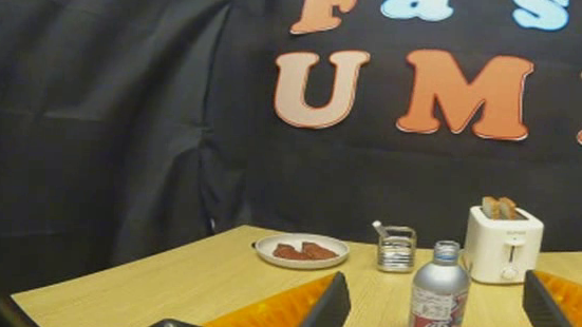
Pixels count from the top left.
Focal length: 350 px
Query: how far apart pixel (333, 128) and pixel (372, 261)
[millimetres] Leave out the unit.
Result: 475
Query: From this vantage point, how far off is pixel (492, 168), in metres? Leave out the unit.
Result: 0.804
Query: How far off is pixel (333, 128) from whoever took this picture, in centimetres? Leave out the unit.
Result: 103.2
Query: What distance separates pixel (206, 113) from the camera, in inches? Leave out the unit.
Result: 48.3
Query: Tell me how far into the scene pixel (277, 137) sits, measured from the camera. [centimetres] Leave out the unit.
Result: 113.3
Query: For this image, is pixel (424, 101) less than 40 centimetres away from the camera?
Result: no
